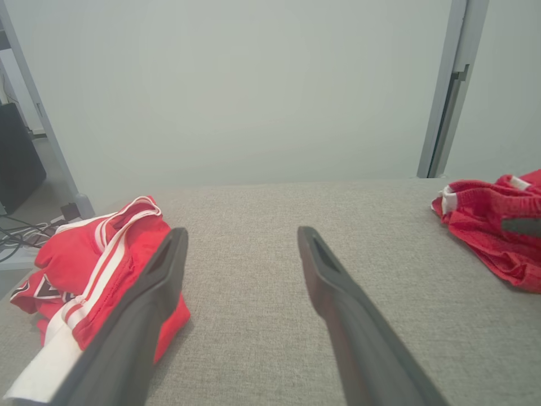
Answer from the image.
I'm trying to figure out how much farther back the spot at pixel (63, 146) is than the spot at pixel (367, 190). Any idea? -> 27.9 centimetres more distance.
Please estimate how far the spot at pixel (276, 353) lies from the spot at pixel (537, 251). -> 23.1 centimetres or so.
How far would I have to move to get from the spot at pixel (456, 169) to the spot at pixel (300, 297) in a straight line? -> Approximately 68.3 centimetres.
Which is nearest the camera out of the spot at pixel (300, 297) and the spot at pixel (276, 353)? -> That's the spot at pixel (276, 353).
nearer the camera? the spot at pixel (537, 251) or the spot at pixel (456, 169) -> The spot at pixel (537, 251) is nearer.
